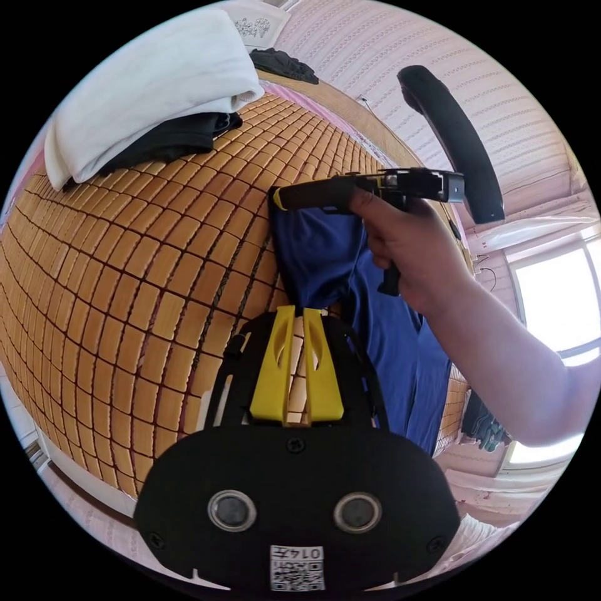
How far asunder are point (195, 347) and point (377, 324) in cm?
28.1

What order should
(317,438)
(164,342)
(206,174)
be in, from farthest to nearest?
(206,174) > (164,342) > (317,438)

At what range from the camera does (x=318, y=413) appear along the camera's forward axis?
0.200 feet

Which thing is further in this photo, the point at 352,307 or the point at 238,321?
the point at 352,307

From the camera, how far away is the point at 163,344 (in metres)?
0.14

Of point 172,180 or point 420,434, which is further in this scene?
point 420,434

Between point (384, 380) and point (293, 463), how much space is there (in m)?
0.30

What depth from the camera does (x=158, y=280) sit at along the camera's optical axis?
14.8 centimetres

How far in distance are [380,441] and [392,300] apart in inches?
13.18

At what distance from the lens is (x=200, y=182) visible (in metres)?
0.19

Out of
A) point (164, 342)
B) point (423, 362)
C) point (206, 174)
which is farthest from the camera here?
point (423, 362)

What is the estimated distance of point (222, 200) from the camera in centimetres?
19.9

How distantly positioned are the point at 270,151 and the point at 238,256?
23.5cm

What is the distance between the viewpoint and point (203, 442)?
0.140ft

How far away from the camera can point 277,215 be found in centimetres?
22.4

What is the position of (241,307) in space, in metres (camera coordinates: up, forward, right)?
(0.000, 0.188, -0.067)

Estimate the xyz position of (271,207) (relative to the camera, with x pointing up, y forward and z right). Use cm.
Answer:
(14.3, 22.7, -4.4)

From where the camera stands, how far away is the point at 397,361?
1.031ft

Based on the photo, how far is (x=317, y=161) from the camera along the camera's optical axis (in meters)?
0.31

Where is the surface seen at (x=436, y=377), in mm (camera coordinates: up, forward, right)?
(-203, 403, 391)

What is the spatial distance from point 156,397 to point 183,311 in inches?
3.78

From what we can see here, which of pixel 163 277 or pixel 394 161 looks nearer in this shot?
pixel 163 277
